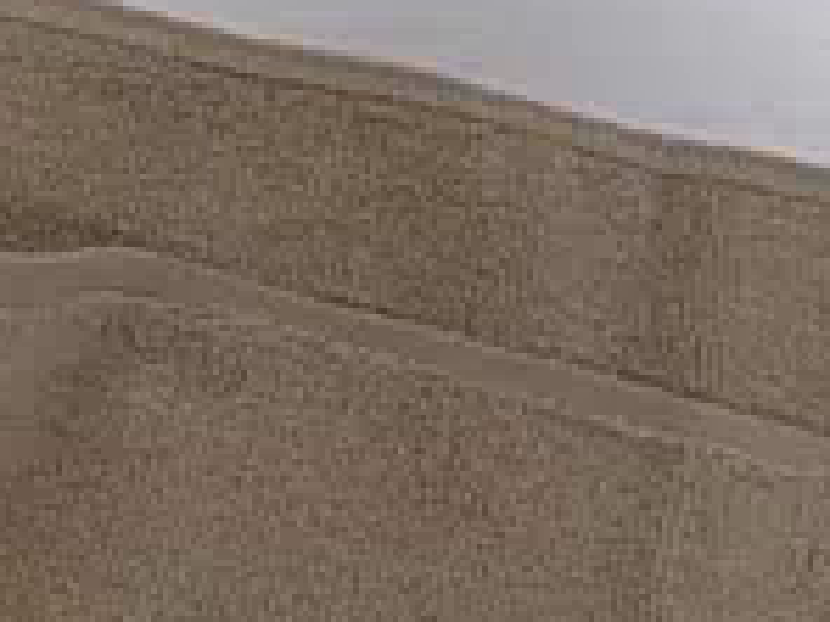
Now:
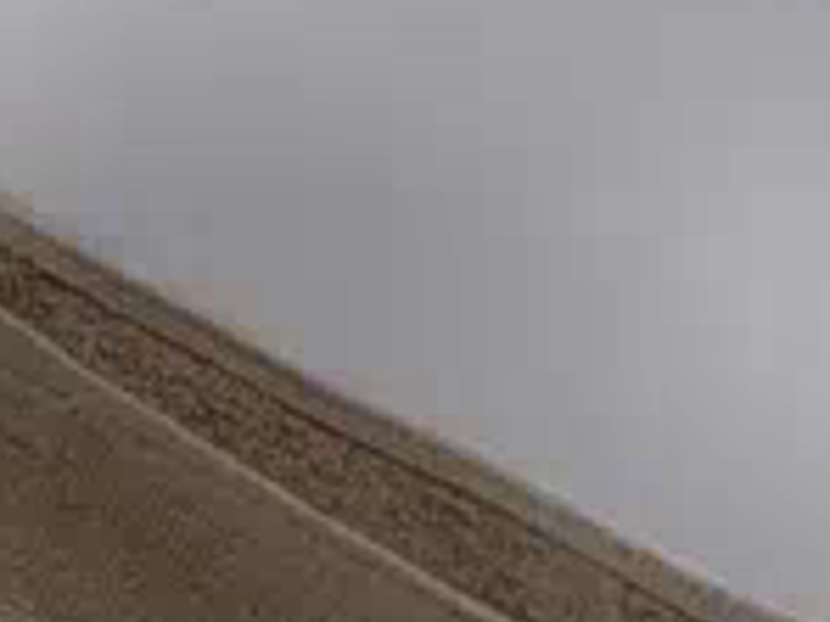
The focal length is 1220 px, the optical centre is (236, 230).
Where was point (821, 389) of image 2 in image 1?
out of view
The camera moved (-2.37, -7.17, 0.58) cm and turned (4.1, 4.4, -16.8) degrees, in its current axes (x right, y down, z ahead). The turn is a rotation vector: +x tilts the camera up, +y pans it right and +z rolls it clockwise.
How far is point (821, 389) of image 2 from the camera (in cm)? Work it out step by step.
Same point in image 1: out of view, so can't triangulate
Depth by eye ~ 30.9 cm
